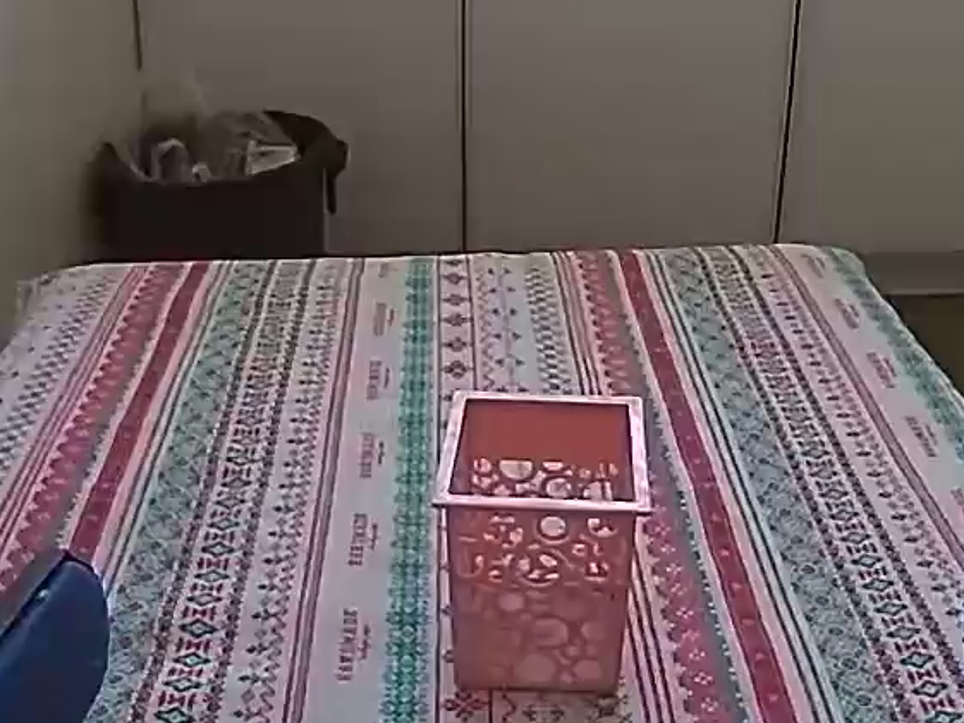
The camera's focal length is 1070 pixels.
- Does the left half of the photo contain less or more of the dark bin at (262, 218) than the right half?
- More
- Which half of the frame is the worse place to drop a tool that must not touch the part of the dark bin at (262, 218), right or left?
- Left
